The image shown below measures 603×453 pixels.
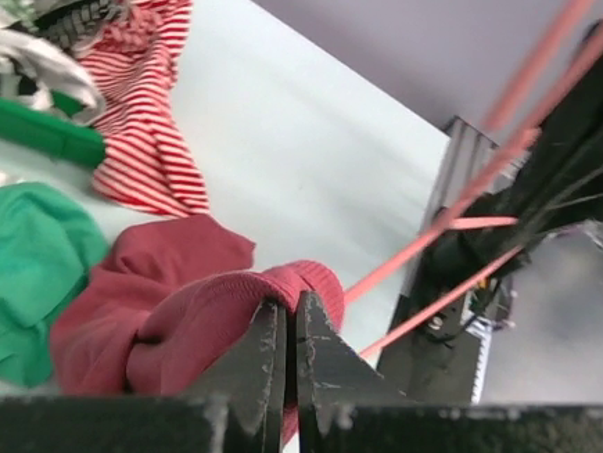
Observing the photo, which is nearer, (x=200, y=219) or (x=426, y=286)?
(x=200, y=219)

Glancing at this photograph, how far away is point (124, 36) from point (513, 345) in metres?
0.58

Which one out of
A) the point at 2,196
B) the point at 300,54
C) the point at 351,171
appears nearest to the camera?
the point at 2,196

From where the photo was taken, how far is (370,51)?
0.86 m

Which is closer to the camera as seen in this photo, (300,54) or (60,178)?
(60,178)

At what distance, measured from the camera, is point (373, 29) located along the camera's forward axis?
831 mm

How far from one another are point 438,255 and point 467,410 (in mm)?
640

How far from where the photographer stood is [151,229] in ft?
1.65

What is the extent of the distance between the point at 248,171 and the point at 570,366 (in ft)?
1.57

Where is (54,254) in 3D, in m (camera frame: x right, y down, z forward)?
(-0.211, 0.024, 0.458)

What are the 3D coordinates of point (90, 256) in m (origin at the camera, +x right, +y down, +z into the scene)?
(-0.190, 0.028, 0.484)

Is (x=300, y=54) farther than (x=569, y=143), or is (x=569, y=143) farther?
(x=300, y=54)

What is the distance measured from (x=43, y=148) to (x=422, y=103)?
0.59 m

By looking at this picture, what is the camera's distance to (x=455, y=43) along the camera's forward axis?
803mm

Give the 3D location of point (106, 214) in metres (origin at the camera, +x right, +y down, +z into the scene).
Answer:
(-0.191, -0.012, 0.527)

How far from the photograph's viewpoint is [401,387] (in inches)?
22.33

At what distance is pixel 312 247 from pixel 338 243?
0.04 m

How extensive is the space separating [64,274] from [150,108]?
18.2 centimetres

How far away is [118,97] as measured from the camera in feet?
1.78

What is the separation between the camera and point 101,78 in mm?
581

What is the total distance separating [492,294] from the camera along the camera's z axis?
66.1 centimetres

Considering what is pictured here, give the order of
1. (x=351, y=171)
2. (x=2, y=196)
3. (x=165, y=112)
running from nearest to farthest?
(x=2, y=196) → (x=165, y=112) → (x=351, y=171)

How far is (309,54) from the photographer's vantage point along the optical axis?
80.2 centimetres
